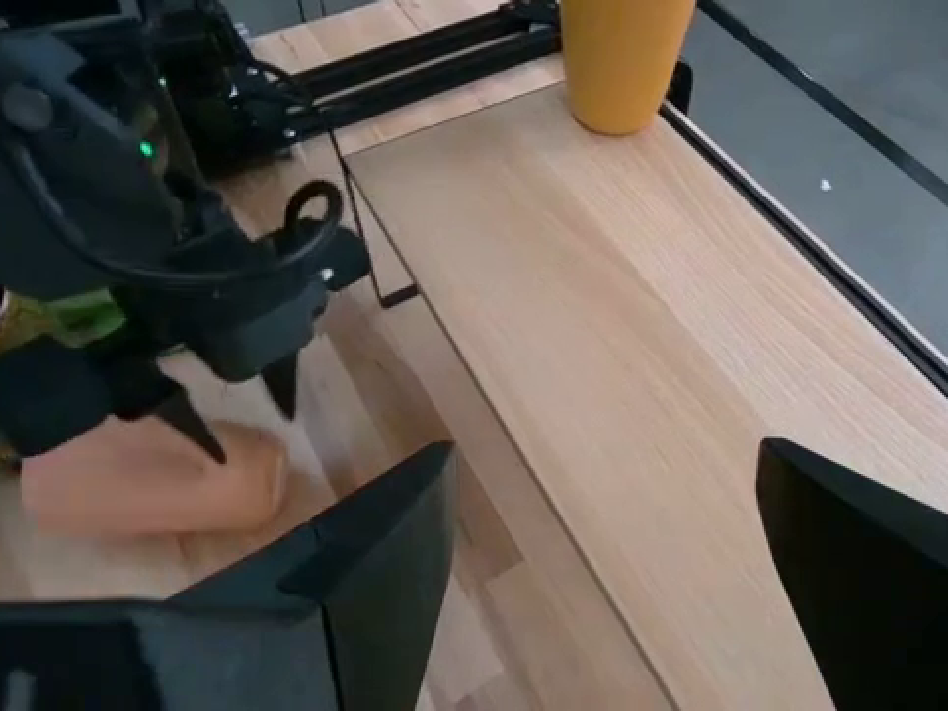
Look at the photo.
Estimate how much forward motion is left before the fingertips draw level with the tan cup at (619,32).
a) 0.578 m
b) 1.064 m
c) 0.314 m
c

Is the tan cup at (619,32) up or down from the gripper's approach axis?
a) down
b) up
b

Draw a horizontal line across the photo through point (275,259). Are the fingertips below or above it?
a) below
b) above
a

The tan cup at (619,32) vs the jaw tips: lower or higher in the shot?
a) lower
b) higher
b

